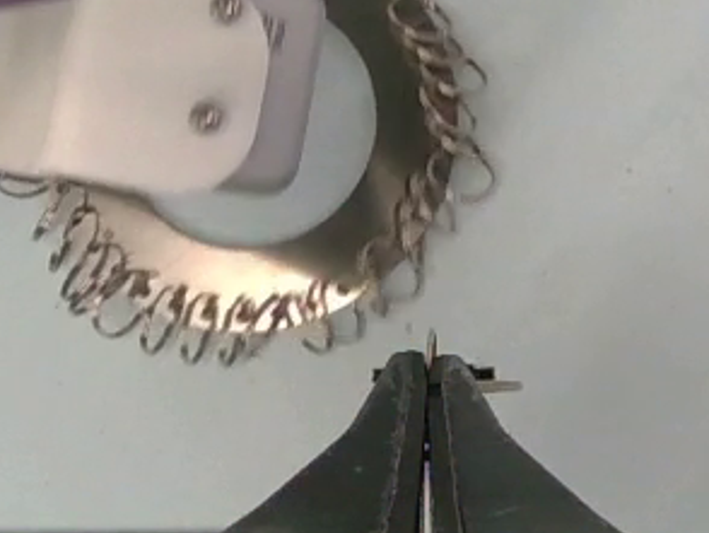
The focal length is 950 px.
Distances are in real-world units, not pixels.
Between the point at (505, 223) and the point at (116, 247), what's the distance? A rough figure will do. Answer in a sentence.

The Euclidean distance from the point at (505, 223) to the point at (116, 247) measures 13 centimeters.

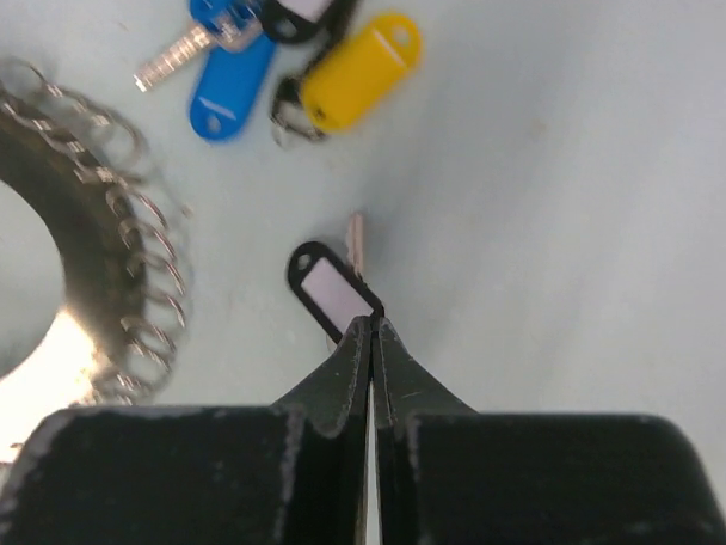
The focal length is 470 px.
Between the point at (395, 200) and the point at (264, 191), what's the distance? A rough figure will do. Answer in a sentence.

The Euclidean distance from the point at (395, 200) to the point at (264, 191) measures 5 centimeters.

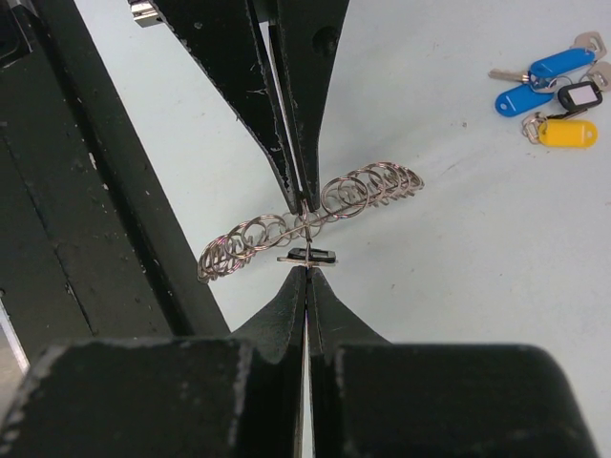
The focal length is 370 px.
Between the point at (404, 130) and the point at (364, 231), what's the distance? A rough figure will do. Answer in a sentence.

The Euclidean distance from the point at (404, 130) to the point at (364, 231) measures 9 centimeters.

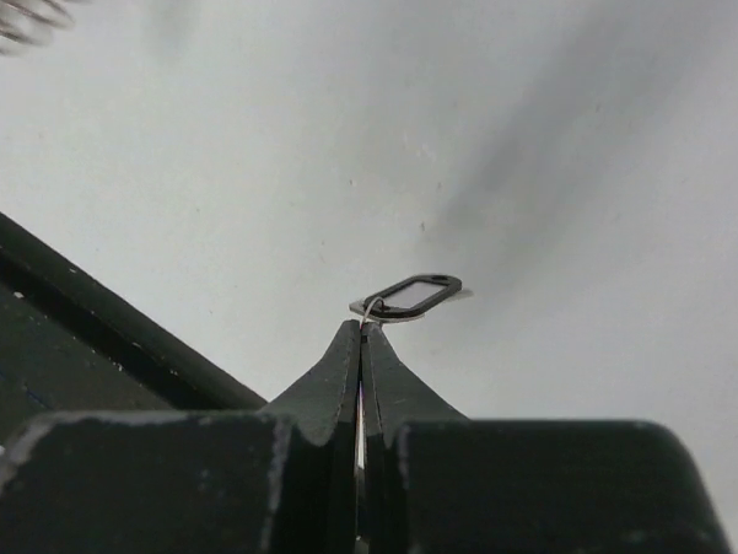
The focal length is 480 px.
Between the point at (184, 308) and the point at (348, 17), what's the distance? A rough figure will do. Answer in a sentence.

The Euclidean distance from the point at (184, 308) to the point at (348, 17) measures 17 centimeters.

